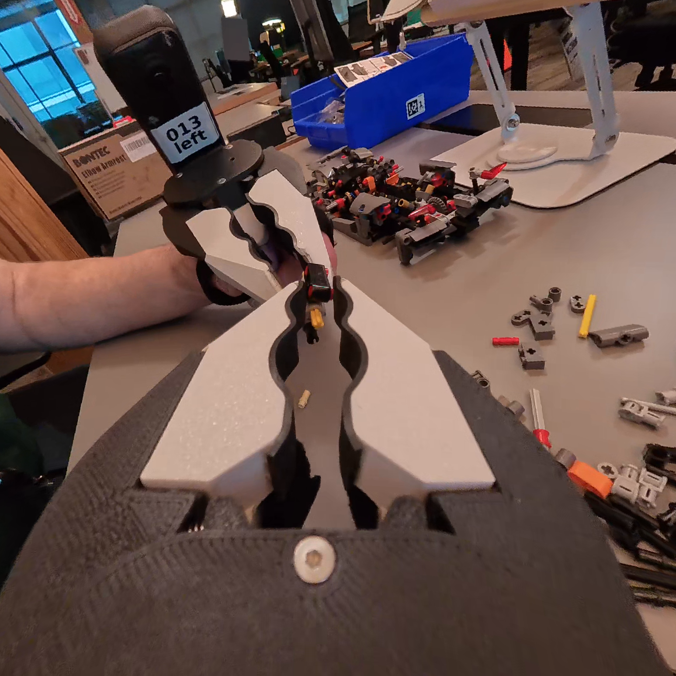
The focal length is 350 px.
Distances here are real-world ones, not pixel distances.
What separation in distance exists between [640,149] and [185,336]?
495 millimetres

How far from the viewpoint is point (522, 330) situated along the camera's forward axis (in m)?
0.24

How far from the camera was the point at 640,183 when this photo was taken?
328mm

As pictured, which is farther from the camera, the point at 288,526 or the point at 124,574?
the point at 288,526

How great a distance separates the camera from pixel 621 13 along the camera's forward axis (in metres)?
1.52

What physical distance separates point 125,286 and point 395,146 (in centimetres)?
47.5

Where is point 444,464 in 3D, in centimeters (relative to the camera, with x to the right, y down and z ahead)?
(2.0, 2.4, 7.0)

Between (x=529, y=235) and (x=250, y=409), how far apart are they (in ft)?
1.05

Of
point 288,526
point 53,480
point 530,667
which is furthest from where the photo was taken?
point 53,480

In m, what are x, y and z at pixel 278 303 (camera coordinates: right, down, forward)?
(-0.020, -0.012, 0.114)

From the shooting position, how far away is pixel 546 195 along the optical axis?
346 millimetres

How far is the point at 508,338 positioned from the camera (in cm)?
23.7

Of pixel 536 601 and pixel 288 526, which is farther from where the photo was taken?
pixel 288 526

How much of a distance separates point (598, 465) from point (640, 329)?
0.09 metres

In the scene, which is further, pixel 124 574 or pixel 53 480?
pixel 53 480

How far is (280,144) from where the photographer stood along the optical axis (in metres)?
0.78

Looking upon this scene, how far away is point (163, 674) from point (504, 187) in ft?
1.22

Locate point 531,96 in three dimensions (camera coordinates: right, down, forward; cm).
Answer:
(31.6, -40.2, 57.7)

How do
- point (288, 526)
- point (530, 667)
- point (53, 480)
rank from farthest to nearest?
1. point (53, 480)
2. point (288, 526)
3. point (530, 667)

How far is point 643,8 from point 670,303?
234.5cm

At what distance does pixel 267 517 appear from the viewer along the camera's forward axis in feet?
0.65

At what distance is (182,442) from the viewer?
70mm

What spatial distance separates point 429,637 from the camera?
0.05 metres
